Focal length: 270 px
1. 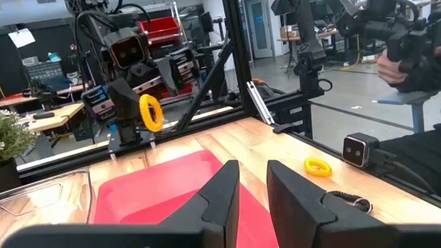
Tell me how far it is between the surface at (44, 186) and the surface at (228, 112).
0.536 meters

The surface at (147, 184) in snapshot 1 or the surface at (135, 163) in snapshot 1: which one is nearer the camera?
the surface at (147, 184) in snapshot 1

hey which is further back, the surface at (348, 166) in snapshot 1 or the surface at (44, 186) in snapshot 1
the surface at (44, 186) in snapshot 1

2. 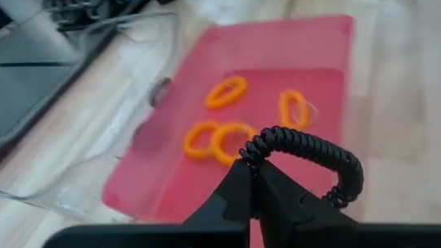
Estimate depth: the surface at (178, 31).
0.545 meters

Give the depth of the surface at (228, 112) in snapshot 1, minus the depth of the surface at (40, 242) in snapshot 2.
0.565 meters

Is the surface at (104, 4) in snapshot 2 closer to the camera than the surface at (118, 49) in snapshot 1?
no

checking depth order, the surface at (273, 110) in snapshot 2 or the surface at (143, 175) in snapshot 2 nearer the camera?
the surface at (143, 175) in snapshot 2

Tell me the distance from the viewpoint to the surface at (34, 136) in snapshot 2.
0.455 meters

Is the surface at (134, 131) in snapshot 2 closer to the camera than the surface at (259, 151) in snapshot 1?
yes

